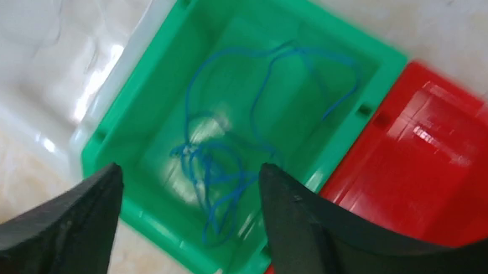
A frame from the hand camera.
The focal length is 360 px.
I'm trying to figure out the layout here. Is the red plastic bin seen at <445, 175> on the left or the right of the green plastic bin seen at <235, 10> in the photo?
=> Right.
As seen in the frame, should the green plastic bin seen at <235, 10> be carried up or down to reach the red plastic bin seen at <445, 175>?
=> Down.
